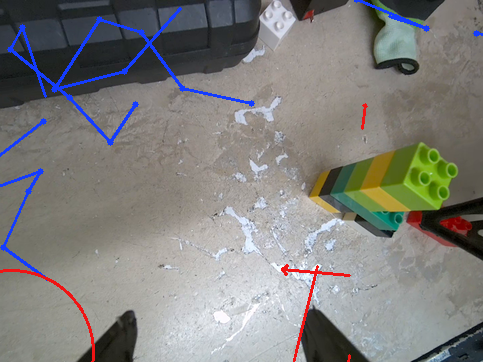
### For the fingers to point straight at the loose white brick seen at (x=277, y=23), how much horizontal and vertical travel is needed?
Right 2.2 inches and up 5.3 inches.

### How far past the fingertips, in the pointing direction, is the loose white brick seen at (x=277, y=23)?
9.3 inches.

